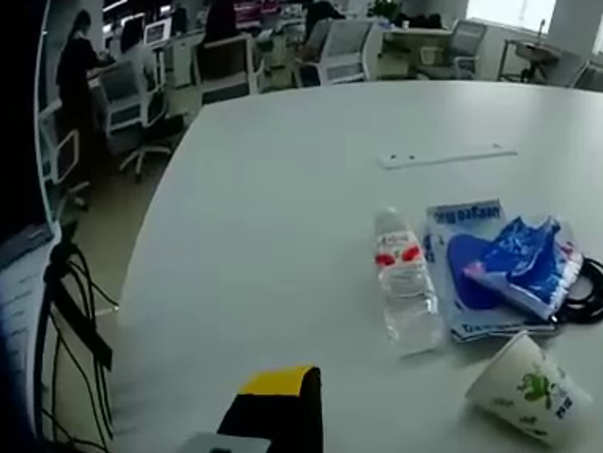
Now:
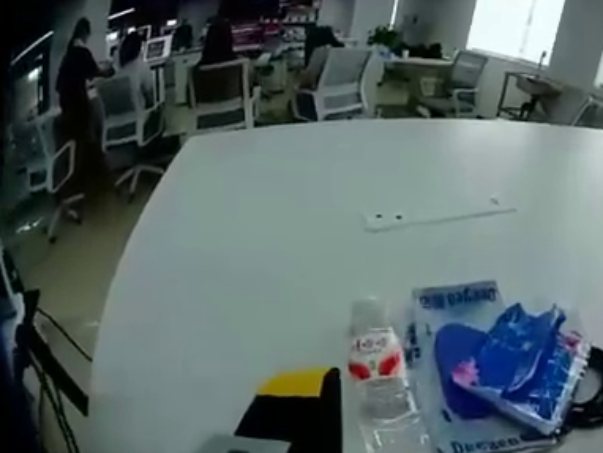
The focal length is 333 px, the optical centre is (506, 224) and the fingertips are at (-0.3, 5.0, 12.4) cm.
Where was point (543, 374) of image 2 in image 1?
[542, 270]
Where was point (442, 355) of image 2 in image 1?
[454, 259]
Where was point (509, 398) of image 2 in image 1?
[512, 281]
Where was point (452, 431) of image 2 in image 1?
[463, 317]
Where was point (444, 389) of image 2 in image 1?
[456, 285]
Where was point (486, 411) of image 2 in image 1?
[493, 302]
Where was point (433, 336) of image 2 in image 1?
[445, 245]
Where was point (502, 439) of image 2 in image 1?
[507, 324]
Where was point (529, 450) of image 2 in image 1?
[531, 332]
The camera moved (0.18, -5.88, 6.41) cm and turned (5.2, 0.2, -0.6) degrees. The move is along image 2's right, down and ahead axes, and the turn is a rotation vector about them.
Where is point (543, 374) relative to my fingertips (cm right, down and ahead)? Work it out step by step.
Same point in image 1: (542, 270)
Lens distortion: too large to triangulate
Depth by eye ≈ 29.0 cm
Right of the camera ≈ 3.5 cm
Down from the camera ≈ 14.2 cm
Offset = (right, down, depth) − fingertips = (3.5, 14.2, 29.0) − (-0.3, 5.0, 12.4) = (3.8, 9.2, 16.6) cm
Between the fingers? no
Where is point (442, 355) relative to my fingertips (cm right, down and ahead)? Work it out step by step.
Same point in image 1: (454, 259)
Lens distortion: too large to triangulate
Depth by eye ≈ 31.2 cm
Right of the camera ≈ -6.4 cm
Down from the camera ≈ 13.3 cm
Offset = (right, down, depth) − fingertips = (-6.4, 13.3, 31.2) − (-0.3, 5.0, 12.4) = (-6.1, 8.3, 18.8) cm
Between the fingers? no
